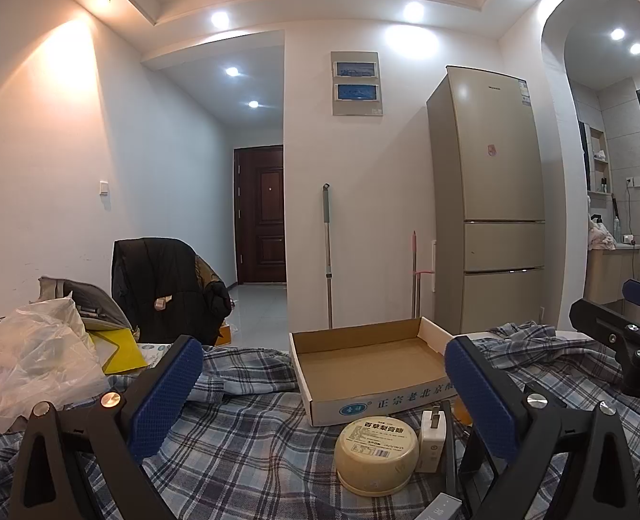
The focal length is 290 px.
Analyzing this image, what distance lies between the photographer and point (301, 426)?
29.5 cm

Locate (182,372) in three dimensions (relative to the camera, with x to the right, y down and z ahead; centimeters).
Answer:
(-4.7, 3.9, 8.7)

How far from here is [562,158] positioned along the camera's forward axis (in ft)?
4.015

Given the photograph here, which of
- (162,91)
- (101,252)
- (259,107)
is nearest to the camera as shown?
(101,252)

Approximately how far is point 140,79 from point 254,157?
263.3cm

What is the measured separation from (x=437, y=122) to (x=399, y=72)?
51.6 centimetres

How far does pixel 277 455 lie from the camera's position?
9.06 inches

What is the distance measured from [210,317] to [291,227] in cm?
73.5

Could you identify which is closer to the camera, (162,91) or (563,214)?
(563,214)

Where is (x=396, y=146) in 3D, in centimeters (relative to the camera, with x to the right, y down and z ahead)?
(48.2, -71.5, 170.2)

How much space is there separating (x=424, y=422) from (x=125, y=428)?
244mm

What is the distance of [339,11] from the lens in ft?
4.938

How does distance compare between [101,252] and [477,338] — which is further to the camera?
[101,252]

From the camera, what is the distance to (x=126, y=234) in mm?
1885

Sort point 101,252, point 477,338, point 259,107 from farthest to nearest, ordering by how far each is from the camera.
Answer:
point 259,107
point 101,252
point 477,338

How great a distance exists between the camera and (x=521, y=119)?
1.154m

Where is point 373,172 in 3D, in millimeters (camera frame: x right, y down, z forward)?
(329, -540, 1731)

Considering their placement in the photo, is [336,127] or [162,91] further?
[162,91]

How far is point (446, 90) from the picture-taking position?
49.39 inches

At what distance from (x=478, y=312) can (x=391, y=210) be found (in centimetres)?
80.3

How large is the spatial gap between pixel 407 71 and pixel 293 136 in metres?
0.915

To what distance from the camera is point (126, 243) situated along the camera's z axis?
50.28 inches

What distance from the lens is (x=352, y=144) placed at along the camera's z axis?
171.9cm
